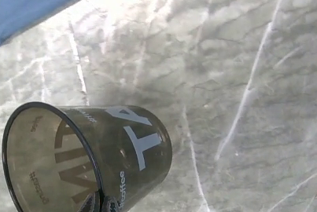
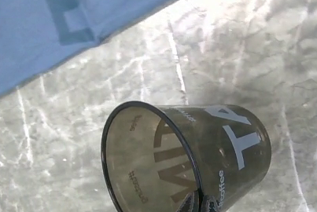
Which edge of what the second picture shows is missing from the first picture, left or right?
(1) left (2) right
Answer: 1
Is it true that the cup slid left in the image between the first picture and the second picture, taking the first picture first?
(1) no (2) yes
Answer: 1
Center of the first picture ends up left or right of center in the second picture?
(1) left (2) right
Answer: 2
